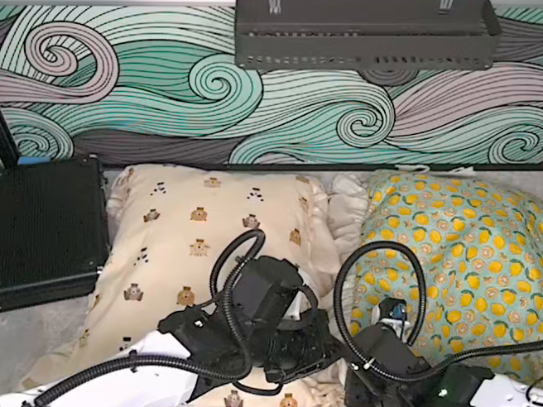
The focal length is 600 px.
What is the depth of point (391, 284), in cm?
94.8
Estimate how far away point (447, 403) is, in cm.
61.1
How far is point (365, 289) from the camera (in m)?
0.919
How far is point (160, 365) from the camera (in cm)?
55.6
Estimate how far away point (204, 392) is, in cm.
59.4
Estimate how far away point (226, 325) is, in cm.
62.5
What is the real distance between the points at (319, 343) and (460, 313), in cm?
35.4
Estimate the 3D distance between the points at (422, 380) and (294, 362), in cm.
14.7
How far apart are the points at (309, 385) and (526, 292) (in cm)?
37.5
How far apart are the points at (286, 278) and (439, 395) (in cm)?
20.0
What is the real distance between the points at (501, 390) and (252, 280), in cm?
26.9
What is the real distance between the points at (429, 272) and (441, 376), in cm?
33.3
